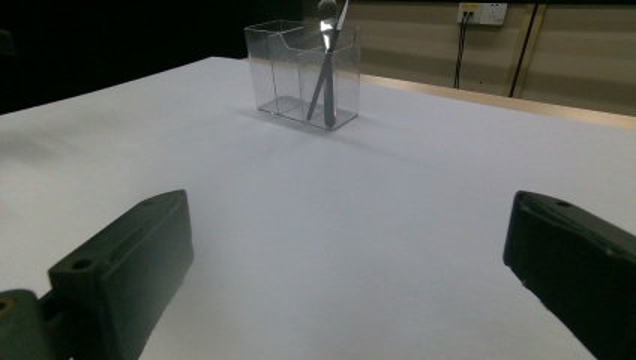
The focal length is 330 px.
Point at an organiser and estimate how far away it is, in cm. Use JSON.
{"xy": [303, 72], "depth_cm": 34.7}
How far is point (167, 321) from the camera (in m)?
0.179
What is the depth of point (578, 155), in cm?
29.8
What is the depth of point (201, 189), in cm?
28.4
